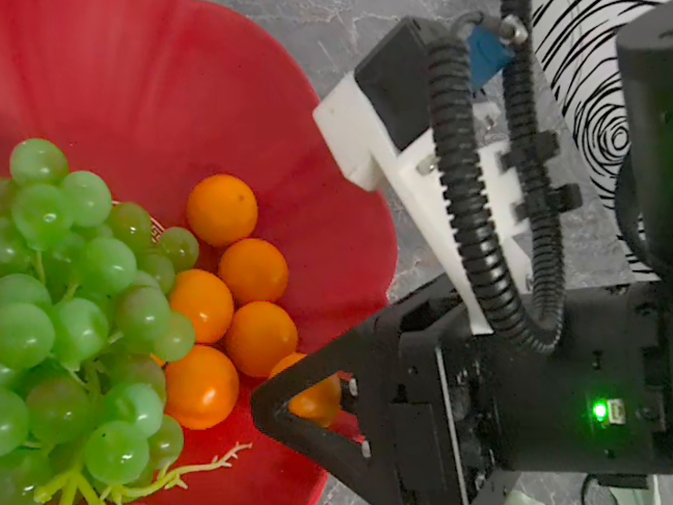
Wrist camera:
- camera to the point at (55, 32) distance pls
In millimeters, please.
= 326
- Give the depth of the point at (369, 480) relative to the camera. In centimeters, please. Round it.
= 23
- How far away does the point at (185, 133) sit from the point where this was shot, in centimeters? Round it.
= 37
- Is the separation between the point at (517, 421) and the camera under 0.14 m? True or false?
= False.
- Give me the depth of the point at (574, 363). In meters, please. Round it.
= 0.20
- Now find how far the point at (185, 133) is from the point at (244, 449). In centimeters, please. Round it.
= 16
